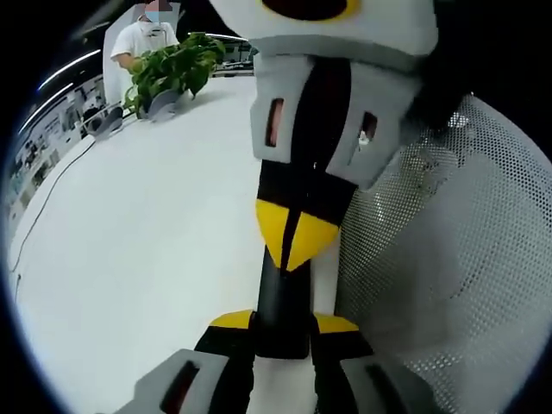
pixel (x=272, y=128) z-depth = 3.1 inches.
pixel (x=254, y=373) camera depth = 3.6 inches.
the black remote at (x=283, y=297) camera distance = 4.2 inches.
